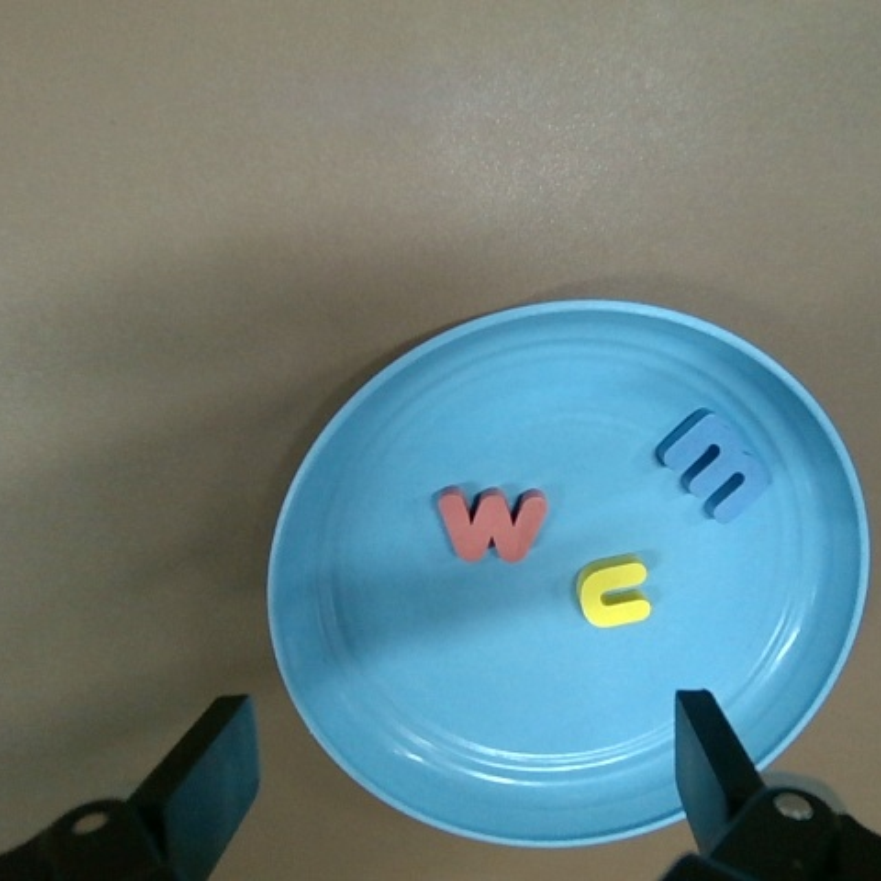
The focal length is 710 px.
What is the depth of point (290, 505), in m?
0.21
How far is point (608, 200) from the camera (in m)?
0.22
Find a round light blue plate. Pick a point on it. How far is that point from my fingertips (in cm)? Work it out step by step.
Where the fingertips would meet: at (467, 702), depth ≈ 16.4 cm
Round light blue plate: at (380, 735), depth ≈ 24.9 cm
Forward = object depth - fingertip depth = 24.9 - 16.4 = 8.5 cm
Right of the fingertips ≈ -3.6 cm
Down from the fingertips ≈ 4.3 cm
Distance = √(forward² + right² + down²) = √(8.5² + (-3.6)² + 4.3²) = 10.2 cm
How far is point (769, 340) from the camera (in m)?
0.24
